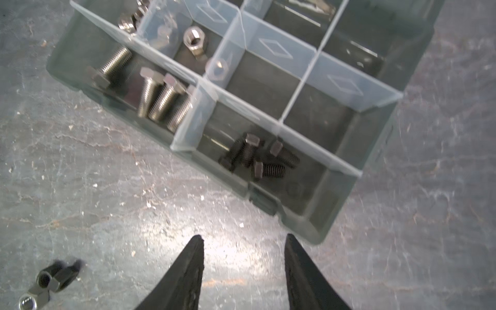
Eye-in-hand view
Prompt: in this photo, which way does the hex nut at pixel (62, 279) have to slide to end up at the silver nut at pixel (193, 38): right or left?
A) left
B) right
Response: B) right

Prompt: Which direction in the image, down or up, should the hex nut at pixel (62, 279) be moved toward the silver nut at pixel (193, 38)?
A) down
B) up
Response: B) up

